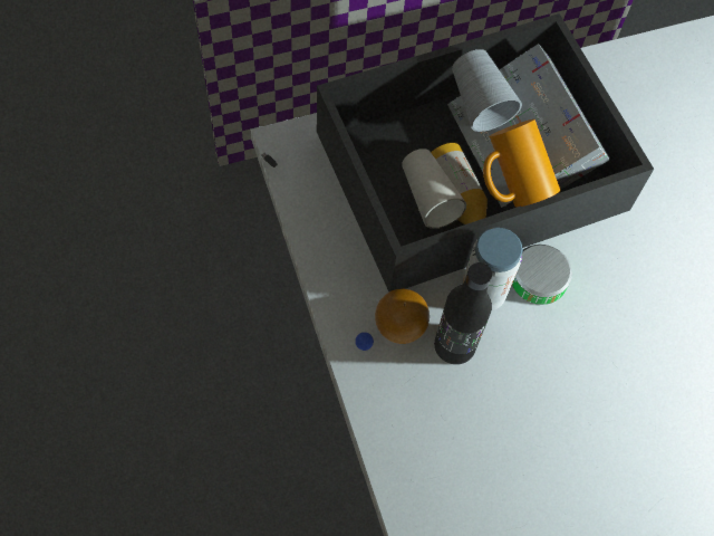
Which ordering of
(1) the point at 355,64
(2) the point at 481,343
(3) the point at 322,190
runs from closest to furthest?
(2) the point at 481,343 → (3) the point at 322,190 → (1) the point at 355,64

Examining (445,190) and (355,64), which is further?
(355,64)

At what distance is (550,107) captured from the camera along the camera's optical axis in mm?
1465

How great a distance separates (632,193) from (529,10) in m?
0.807

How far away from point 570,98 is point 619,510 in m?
0.581

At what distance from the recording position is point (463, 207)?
145.2cm

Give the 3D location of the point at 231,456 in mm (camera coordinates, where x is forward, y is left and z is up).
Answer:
(2001, 250, -375)

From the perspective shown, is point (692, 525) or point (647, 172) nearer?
point (692, 525)

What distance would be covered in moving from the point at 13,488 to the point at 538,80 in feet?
4.147

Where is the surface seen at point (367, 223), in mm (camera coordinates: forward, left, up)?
(1446, -15, 64)

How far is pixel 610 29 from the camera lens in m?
2.321

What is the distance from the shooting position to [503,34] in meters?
1.526

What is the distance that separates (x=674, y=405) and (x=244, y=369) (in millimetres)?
962

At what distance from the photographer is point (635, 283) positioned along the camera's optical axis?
1.482m

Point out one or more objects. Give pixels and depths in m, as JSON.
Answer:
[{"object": "mug", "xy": [521, 164], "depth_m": 1.369}, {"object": "bottle", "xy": [464, 316], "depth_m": 1.278}, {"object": "cup", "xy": [484, 92], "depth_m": 1.432}, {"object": "can", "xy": [542, 275], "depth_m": 1.441}]

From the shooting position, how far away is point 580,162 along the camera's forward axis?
143.6cm

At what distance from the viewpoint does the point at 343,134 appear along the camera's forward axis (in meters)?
1.432

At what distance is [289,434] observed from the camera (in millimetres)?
2025
